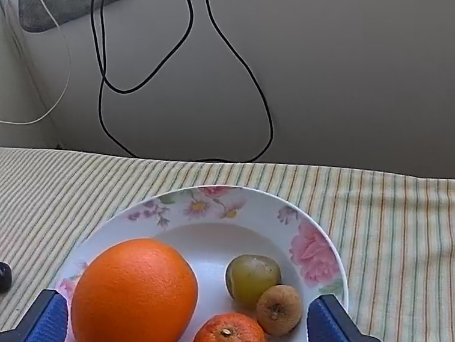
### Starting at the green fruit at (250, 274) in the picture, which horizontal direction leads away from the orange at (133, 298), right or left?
right

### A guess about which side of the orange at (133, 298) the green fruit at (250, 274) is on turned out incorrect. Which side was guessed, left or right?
left

